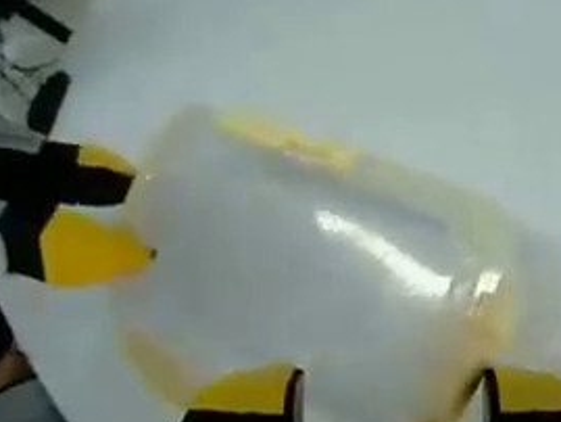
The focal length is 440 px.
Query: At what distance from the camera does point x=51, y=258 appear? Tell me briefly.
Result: I'd estimate 16.6 cm.
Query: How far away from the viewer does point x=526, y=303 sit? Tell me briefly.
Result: Approximately 16.1 cm.
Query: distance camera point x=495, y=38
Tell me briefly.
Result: 19.5 cm or so.
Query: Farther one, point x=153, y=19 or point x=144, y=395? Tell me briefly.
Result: That's point x=153, y=19.
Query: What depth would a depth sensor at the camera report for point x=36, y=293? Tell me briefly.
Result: About 45.3 cm.
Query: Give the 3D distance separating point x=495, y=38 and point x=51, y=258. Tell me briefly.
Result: About 23.4 cm, straight-line.
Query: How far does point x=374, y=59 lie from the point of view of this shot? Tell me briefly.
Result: 23.8 cm.
